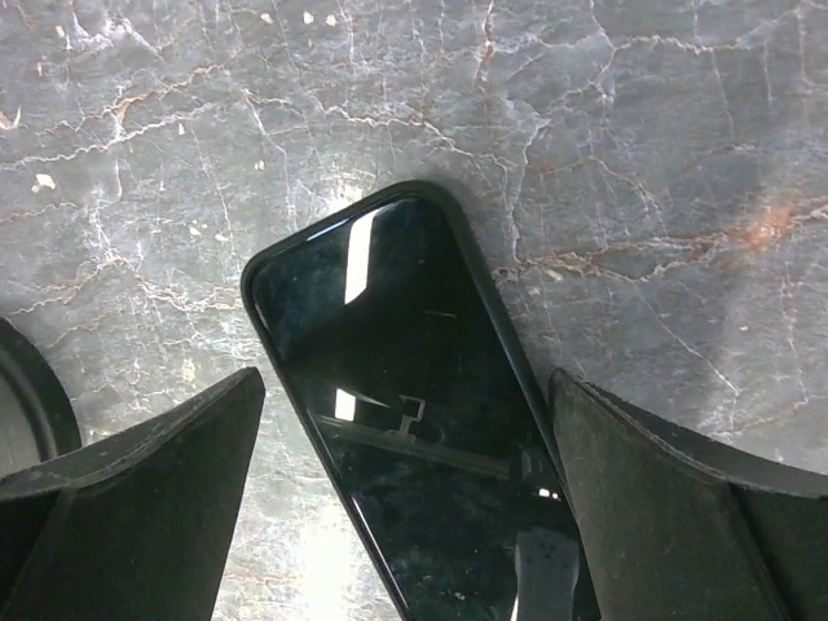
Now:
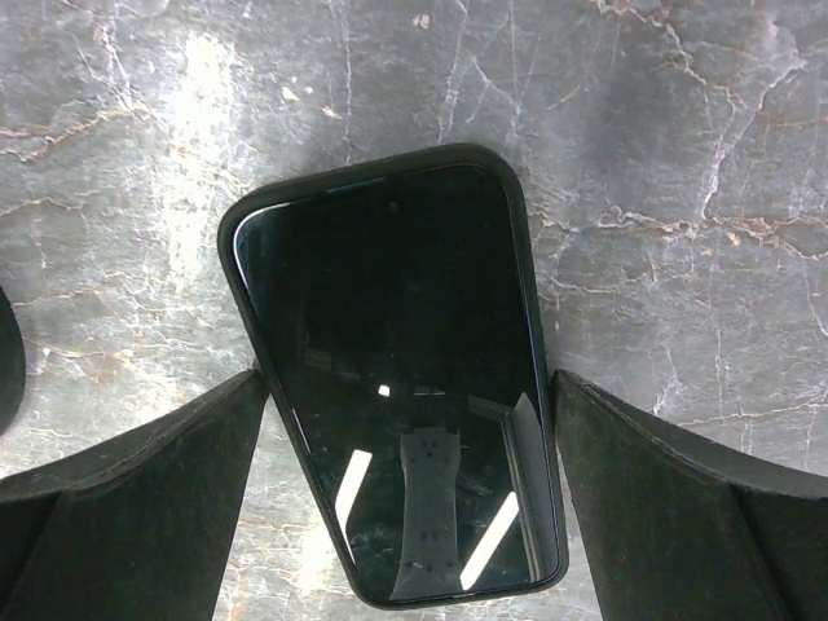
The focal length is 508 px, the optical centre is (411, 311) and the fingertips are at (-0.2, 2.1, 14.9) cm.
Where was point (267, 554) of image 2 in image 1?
[258, 607]
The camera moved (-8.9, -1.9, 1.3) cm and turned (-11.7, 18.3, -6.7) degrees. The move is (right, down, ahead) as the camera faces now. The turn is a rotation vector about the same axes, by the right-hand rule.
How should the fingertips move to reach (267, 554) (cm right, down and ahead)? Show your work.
In image 1: (258, 607)
Lens distortion: small
With the camera's turn undone = (258, 607) rotated by (11.7, -18.3, 6.7) degrees = (49, 487)
Parallax in x = 49 - 267 = -218 px
Pixels from centre = 49 - 411 = -362 px
Depth = (focal length * move right - pixels from centre * move ahead) / parallax = (508 * (-8.9) - (-362) * 1.3) / (-218) = (-4521.2 - (-470.6)) / (-218) = -4050.6 / (-218) = 18.6 cm
Right of the camera = (x - centre x) * depth / focal length = (267 - 411) * 18.6 / 508 = -5.3 cm
Down from the camera = (y - centre y) * depth / focal length = (554 - 311) * 18.6 / 508 = 8.9 cm
From the fingertips = (right, down, depth) - fingertips = (-5.3, 8.9, 18.6) - (-0.2, 2.1, 14.9) = (-5.1, 6.8, 3.7) cm
Between the fingers? no
